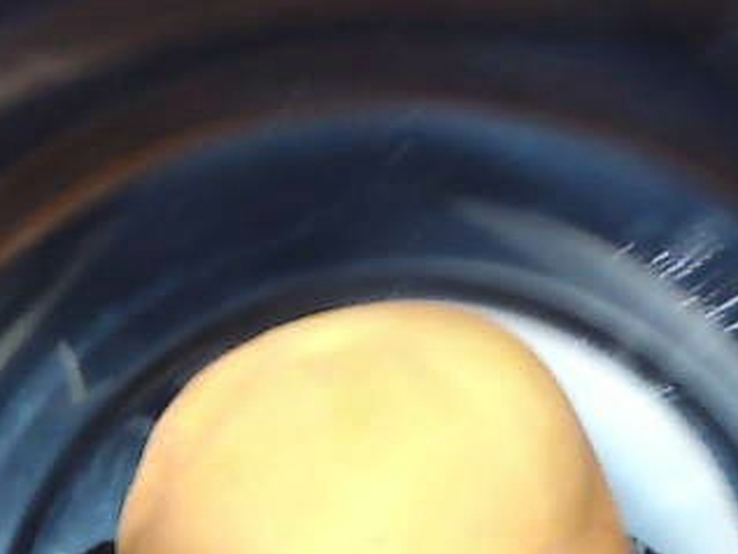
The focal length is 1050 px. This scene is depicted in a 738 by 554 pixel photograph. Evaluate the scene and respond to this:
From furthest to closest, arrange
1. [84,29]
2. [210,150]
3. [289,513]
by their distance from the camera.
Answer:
[210,150] → [84,29] → [289,513]

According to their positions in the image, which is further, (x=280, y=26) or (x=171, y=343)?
(x=171, y=343)

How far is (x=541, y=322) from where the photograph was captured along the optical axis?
18.8 centimetres

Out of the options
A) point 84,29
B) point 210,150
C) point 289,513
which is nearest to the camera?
point 289,513

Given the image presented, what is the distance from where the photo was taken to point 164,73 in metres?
0.15

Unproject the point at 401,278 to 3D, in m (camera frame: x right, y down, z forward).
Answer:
(0.006, 0.000, 0.186)

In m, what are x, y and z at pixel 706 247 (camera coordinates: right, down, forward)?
(0.054, -0.005, 0.170)

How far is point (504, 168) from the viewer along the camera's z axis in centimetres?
17.2

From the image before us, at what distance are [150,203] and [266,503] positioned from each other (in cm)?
8.6

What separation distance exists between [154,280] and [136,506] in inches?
2.92

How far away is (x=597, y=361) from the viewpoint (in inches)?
7.39

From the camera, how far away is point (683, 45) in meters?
0.15

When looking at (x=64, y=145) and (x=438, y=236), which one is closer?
(x=64, y=145)

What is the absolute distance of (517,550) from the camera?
0.304 feet

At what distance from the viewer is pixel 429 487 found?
9.3cm

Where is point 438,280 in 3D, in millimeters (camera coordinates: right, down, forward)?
(12, 1, 186)

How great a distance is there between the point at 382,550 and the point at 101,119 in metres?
0.09

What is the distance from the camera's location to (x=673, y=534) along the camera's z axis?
179 mm

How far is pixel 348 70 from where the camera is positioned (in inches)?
6.29

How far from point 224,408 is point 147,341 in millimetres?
81

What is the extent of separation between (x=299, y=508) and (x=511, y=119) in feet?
0.29

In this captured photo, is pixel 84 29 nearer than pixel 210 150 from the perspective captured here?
Yes

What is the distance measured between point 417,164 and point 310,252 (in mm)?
24
